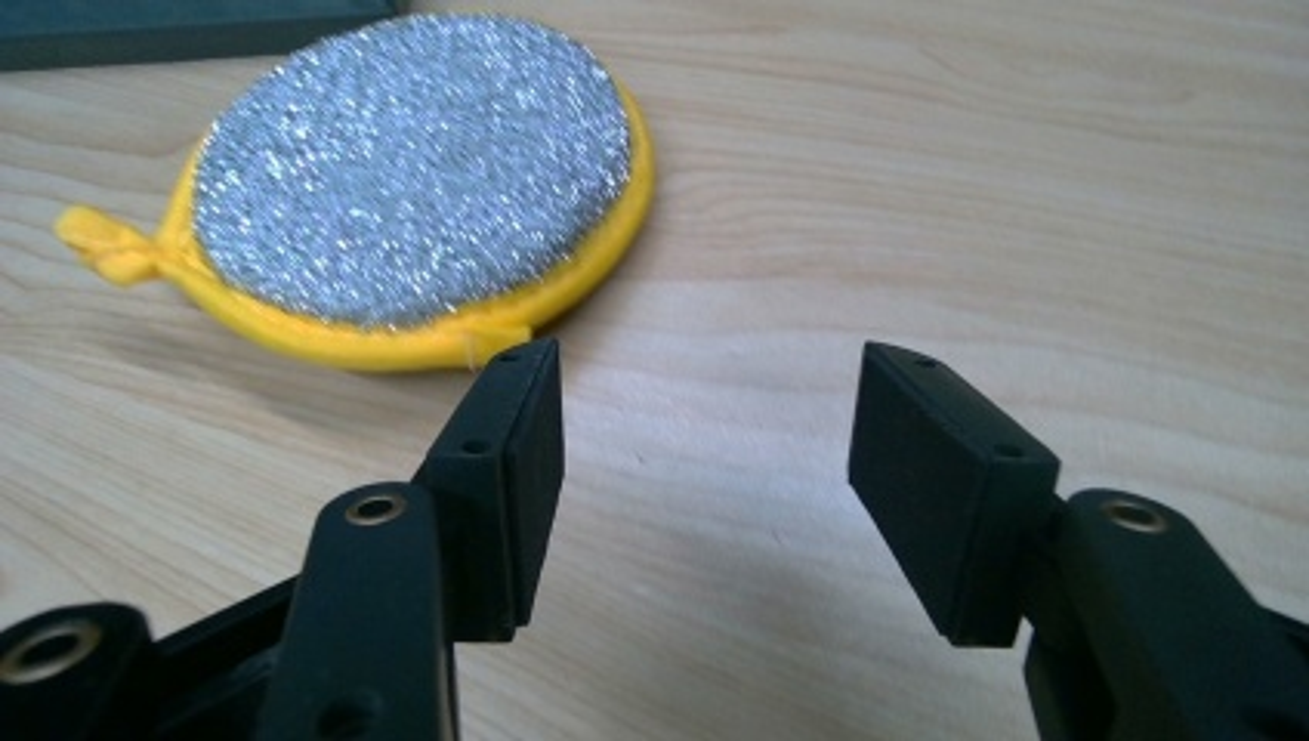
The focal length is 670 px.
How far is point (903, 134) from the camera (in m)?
0.194
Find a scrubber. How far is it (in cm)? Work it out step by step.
Position in the image: (409, 192)
Edges: (227, 323), (599, 65)
Apparent span = √((599 - 227)² + (323 - 65)²) = 453 px
True span ≈ 11.2 cm
Distance from the camera = focal length · true span / apparent span = 670 · 11.2 / 453 = 16.6 cm
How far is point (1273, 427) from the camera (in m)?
0.145
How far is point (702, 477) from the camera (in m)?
0.148
